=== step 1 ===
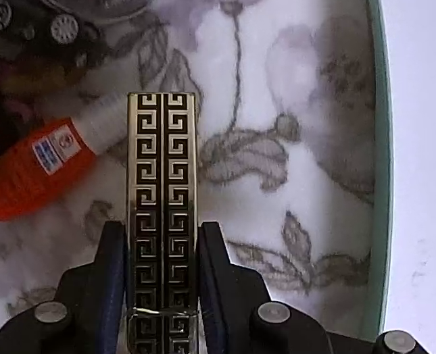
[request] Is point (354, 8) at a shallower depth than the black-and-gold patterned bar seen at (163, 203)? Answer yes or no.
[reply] No.
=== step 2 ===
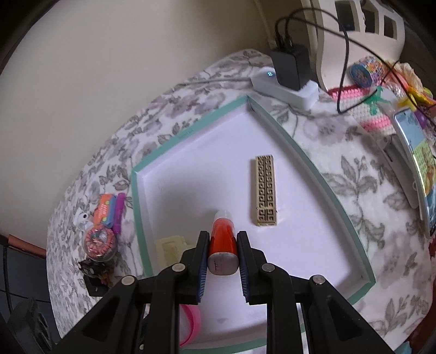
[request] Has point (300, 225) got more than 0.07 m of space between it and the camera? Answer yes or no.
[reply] Yes.
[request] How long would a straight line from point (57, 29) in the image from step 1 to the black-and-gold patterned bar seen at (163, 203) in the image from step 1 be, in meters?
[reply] 0.071
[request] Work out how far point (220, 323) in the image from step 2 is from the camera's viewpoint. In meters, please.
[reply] 0.151
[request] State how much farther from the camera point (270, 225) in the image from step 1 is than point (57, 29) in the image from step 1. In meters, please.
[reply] 0.027
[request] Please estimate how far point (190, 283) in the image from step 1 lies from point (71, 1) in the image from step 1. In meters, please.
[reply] 0.111
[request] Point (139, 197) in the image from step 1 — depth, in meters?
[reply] 0.113
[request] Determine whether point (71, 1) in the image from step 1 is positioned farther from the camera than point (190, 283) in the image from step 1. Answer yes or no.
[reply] Yes.
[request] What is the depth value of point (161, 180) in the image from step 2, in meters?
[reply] 0.260
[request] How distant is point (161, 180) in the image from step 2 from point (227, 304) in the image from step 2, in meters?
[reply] 0.206
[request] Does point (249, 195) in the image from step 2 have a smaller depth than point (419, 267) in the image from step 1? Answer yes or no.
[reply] No.
